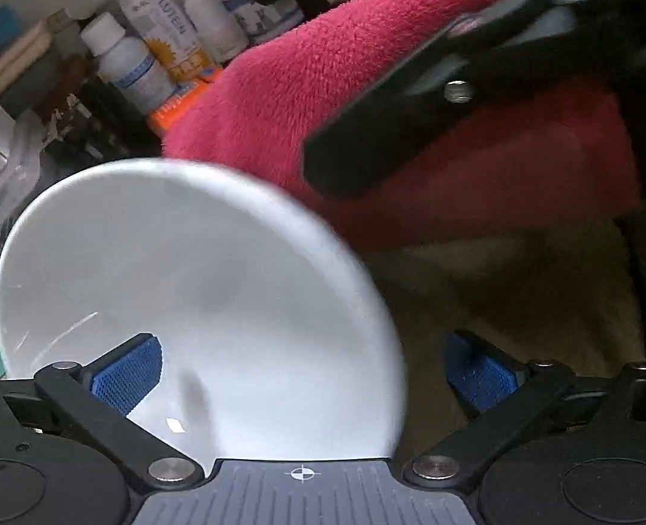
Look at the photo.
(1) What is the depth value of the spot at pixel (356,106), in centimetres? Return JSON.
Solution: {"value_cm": 8.3}
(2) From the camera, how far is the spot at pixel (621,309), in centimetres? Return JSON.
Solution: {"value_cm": 13.4}
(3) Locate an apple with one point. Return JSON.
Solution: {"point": null}
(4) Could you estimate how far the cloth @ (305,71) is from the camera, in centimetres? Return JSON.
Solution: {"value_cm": 9.5}
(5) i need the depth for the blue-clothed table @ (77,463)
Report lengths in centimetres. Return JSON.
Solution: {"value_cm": null}
